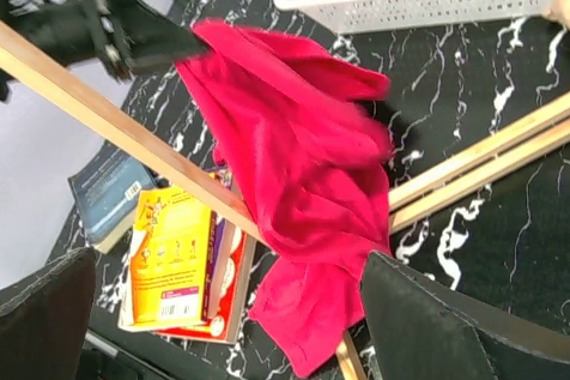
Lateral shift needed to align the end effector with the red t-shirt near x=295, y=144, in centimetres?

6.7 centimeters right

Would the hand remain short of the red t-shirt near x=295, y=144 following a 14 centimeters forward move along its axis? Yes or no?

yes

